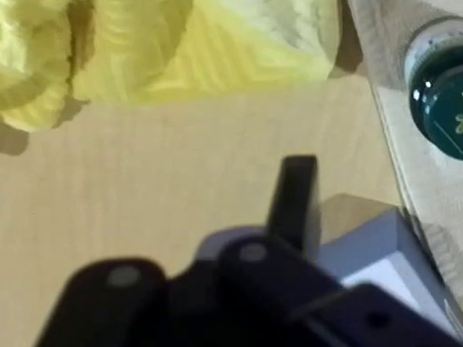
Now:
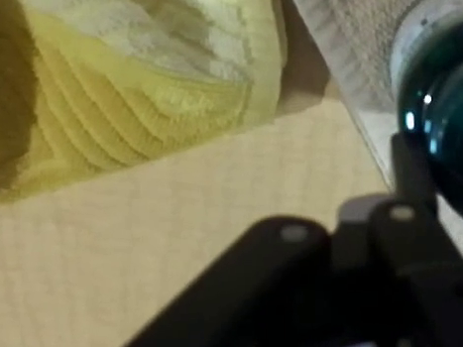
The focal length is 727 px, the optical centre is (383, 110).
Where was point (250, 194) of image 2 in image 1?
[295, 126]
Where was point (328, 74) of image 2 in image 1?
[362, 58]
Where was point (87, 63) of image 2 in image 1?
[224, 27]
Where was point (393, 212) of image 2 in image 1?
on the gripper
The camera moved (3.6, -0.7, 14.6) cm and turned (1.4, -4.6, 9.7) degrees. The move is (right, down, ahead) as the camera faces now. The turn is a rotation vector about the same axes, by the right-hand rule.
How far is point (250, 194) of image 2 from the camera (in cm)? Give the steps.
Match in image 1: (295, 126)
Lens distortion: small
Without the rotation = (295, 126) rotated by (-1.4, 4.6, -9.7) degrees = (359, 153)
Disparity in x = 359 - 250 = 109 px
Pixels from centre = 359 - 383 = -24 px
Depth = (focal length * move right - pixels from centre * move ahead) / disparity = (727 * 3.6 - (-24) * 14.6) / 109 = (2617.2 - (-350.4)) / 109 = 2967.6 / 109 = 27.2 cm
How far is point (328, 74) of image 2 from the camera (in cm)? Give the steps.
Match in image 1: (362, 58)
Lens distortion: small
Without the rotation = (362, 58) rotated by (-1.4, 4.6, -9.7) degrees = (413, 75)
Disparity in x = 413 - 328 = 85 px
Pixels from centre = 413 - 383 = 30 px
Depth = (focal length * move right - pixels from centre * move ahead) / disparity = (727 * 3.6 - 30 * 14.6) / 85 = (2617.2 - 438) / 85 = 2179.2 / 85 = 25.6 cm
